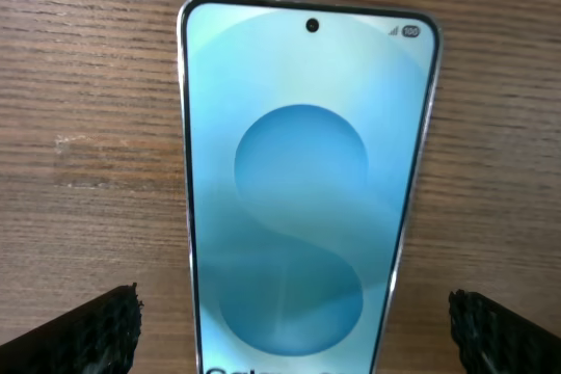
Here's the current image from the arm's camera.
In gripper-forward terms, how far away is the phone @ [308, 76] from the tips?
26 millimeters

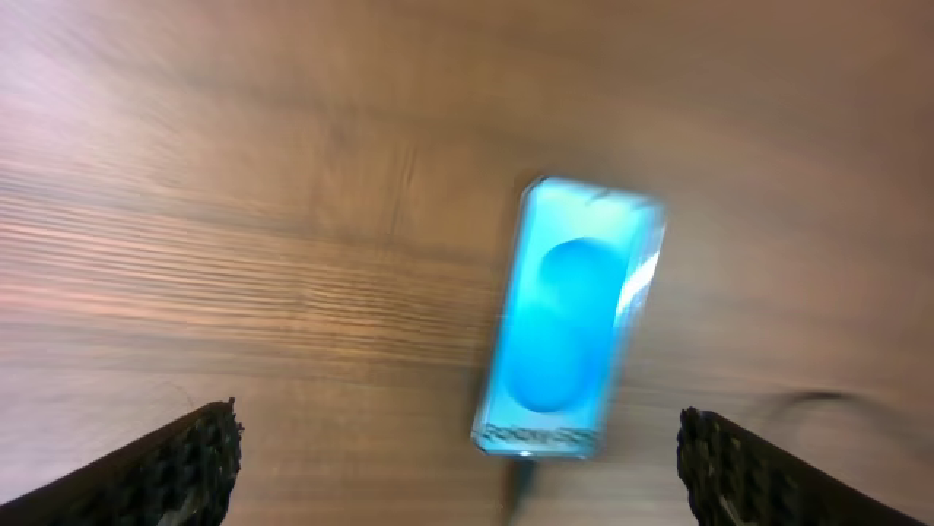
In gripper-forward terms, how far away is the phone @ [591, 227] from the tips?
149 millimeters

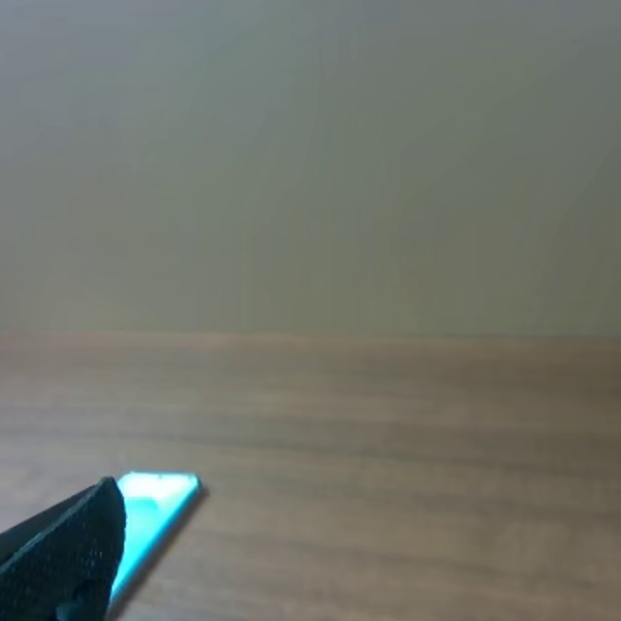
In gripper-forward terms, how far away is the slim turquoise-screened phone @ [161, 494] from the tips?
244 millimeters

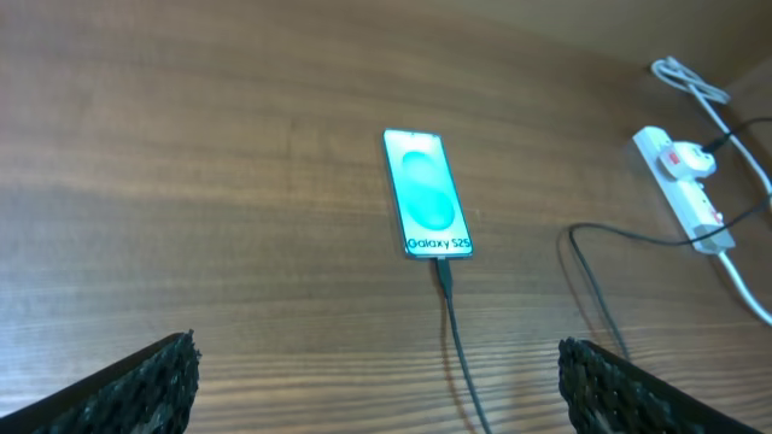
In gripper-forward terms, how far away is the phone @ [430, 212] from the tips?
267 millimeters

